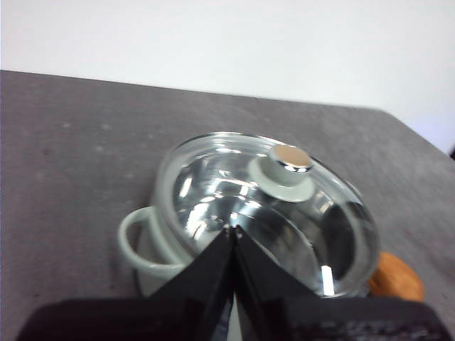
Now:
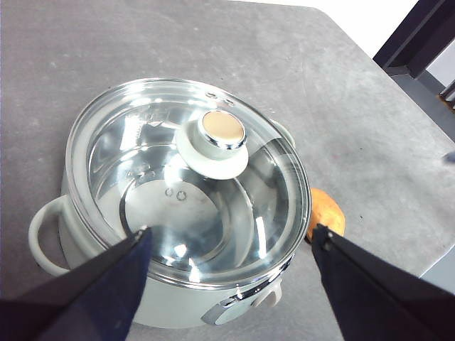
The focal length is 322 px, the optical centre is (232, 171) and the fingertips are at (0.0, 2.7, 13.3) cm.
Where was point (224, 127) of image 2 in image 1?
[293, 156]
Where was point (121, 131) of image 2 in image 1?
[203, 175]
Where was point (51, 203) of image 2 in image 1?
[140, 210]
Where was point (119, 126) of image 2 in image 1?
[201, 169]
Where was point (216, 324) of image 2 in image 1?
out of view
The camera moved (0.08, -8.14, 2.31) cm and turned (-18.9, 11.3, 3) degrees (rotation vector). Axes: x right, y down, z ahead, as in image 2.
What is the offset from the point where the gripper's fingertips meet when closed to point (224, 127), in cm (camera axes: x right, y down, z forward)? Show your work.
In image 1: (293, 156)
Lens distortion: small
Corrected for the turn = (293, 156) rotated by (18.9, -11.3, -3) degrees = (226, 43)
Shift in y = 43 - 127 = -84 px
Pixels from centre = 43 - 171 = -128 px
Depth = (focal length × move down - pixels from centre × move ahead) / shift = (322 × (-8.14) - (-128) × 2.31) / (-84) = (-2621.08 - (-295.68)) / (-84) = -2325.4 / (-84) = 27.7 cm
Right of the camera = (x - centre x) × depth / focal length = (224 - 232) × 27.7 / 322 = -0.7 cm
Down from the camera = (y - centre y) × depth / focal length = (127 - 171) × 27.7 / 322 = -3.8 cm
From the fingertips = (right, down, depth) - fingertips = (-0.7, -3.8, 27.7) - (0.0, 2.7, 13.3) = (-0.7, -6.5, 14.4) cm
Between the fingers? no
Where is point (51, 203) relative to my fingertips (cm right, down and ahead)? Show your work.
In image 1: (140, 210)
Lens distortion: small
Corrected for the turn = (140, 210) rotated by (18.9, -11.3, -3) degrees = (63, 108)
Shift in y = 108 - 203 = -95 px
Pixels from centre = 108 - 171 = -63 px
Depth = (focal length × move down - pixels from centre × move ahead) / shift = (322 × (-8.14) - (-63) × 2.31) / (-95) = (-2621.08 - (-145.53)) / (-95) = -2475.55 / (-95) = 26.1 cm
Right of the camera = (x - centre x) × depth / focal length = (51 - 232) × 26.1 / 322 = -14.7 cm
Down from the camera = (y - centre y) × depth / focal length = (203 - 171) × 26.1 / 322 = 2.6 cm
From the fingertips = (right, down, depth) - fingertips = (-14.7, 2.6, 26.1) - (0.0, 2.7, 13.3) = (-14.7, -0.1, 12.8) cm
Between the fingers? no
